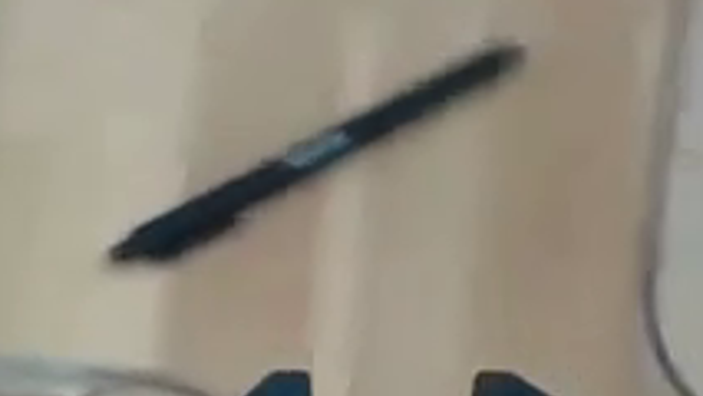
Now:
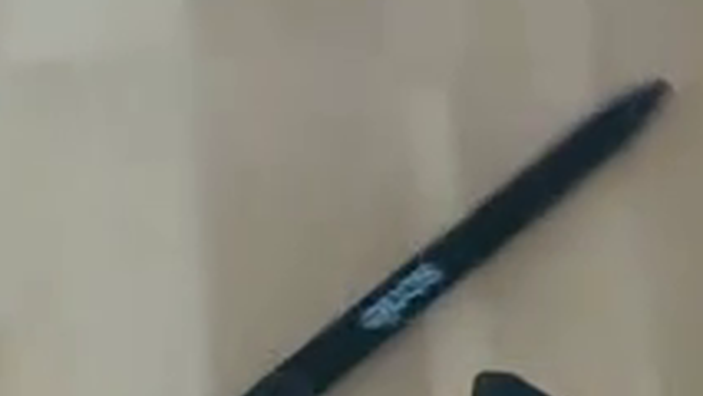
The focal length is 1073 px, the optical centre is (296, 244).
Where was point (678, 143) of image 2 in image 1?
[522, 90]
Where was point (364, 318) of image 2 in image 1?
[292, 158]
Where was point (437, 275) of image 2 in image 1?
[347, 140]
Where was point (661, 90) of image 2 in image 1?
[521, 50]
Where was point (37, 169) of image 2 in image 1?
[92, 31]
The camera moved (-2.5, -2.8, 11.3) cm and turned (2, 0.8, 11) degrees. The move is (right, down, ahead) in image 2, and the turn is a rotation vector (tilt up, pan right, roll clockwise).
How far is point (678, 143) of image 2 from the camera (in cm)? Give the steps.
Match in image 1: (522, 90)
Lens distortion: small
With the camera's turn undone = (522, 90) rotated by (-2, -0.8, -11) degrees = (476, 90)
Disparity in x = 476 - 678 = -202 px
Pixels from centre = 476 - 296 = 180 px
Depth = (focal length * move right - pixels from centre * move ahead) / disparity = (1073 * (-2.5) - 180 * 11.3) / (-202) = (-2682.5 - 2034) / (-202) = -4716.5 / (-202) = 23.3 cm
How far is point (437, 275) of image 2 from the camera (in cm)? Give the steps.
Match in image 1: (347, 140)
Lens distortion: small
With the camera's turn undone = (347, 140) rotated by (-2, -0.8, -11) degrees = (315, 171)
Disparity in x = 315 - 437 = -122 px
Pixels from centre = 315 - 296 = 19 px
Depth = (focal length * move right - pixels from centre * move ahead) / disparity = (1073 * (-2.5) - 19 * 11.3) / (-122) = (-2682.5 - 214.7) / (-122) = -2897.2 / (-122) = 23.7 cm
